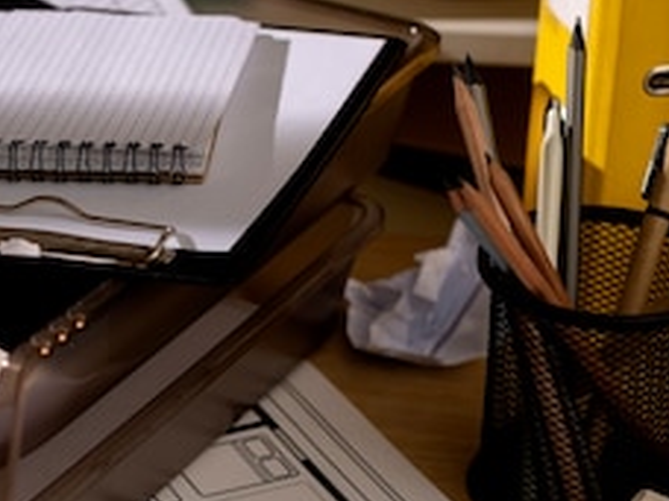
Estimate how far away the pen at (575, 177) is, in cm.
91.9
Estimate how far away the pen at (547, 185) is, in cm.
93.1
